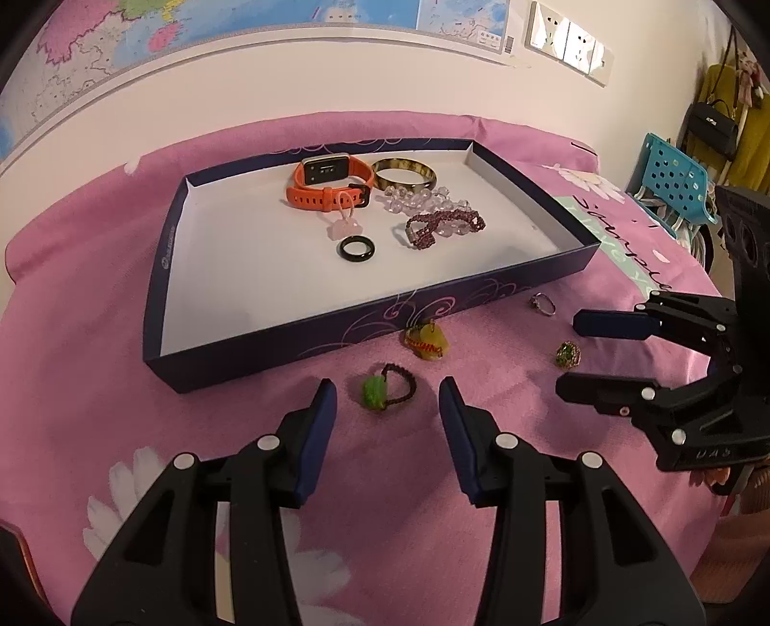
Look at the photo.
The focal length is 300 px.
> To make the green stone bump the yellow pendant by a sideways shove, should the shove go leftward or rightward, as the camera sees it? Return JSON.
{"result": "leftward"}
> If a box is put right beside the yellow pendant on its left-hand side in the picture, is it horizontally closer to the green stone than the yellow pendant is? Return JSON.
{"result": "no"}
